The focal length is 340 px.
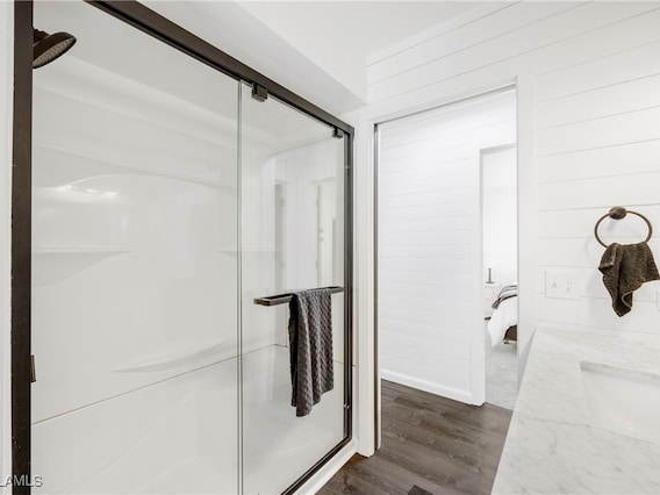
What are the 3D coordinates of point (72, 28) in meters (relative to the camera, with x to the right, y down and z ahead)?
(-0.86, -0.73, 1.14)

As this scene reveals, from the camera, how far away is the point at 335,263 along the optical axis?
2.08 meters

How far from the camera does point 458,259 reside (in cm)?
281

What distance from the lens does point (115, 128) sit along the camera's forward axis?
4.26 ft

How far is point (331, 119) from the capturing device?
2010 mm

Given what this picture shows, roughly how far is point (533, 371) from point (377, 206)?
1.43m

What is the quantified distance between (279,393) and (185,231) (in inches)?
36.4

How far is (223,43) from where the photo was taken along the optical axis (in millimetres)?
1467

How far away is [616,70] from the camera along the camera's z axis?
1.39 metres

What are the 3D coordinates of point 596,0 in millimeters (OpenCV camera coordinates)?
(1136, -1051, 1431)

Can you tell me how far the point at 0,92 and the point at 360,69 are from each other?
1.81m

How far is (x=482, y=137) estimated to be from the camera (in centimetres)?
269

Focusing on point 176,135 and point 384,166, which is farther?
point 384,166

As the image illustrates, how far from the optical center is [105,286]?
1275 millimetres

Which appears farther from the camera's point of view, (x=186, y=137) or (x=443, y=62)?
(x=443, y=62)

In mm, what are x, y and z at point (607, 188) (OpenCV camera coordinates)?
(1155, -244, 1400)

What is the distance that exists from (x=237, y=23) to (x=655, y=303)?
1.96 m

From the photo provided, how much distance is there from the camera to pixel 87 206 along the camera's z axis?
122cm

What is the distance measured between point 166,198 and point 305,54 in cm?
92

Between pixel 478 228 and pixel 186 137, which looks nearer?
pixel 186 137

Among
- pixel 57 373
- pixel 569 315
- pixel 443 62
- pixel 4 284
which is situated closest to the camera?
pixel 4 284

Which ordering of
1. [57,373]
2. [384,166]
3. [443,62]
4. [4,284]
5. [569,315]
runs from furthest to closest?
[384,166]
[443,62]
[569,315]
[57,373]
[4,284]

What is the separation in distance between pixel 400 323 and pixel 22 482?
2.73m
